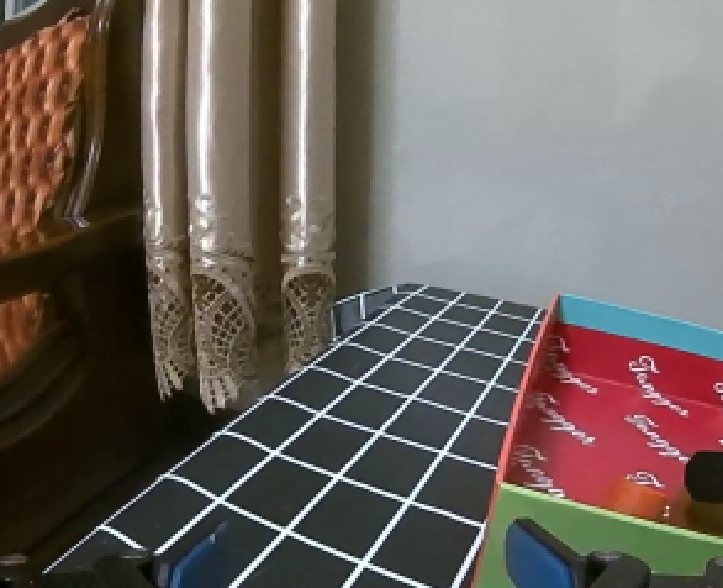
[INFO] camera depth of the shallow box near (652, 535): 14.8cm
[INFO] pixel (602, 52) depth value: 47.3cm
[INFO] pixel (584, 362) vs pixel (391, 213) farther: pixel (391, 213)
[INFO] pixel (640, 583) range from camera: 7.7cm
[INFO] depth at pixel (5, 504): 48.1cm
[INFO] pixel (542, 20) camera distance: 49.1cm
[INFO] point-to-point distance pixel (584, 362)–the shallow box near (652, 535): 24.0cm
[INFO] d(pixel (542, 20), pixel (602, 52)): 6.8cm
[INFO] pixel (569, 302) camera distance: 37.3cm
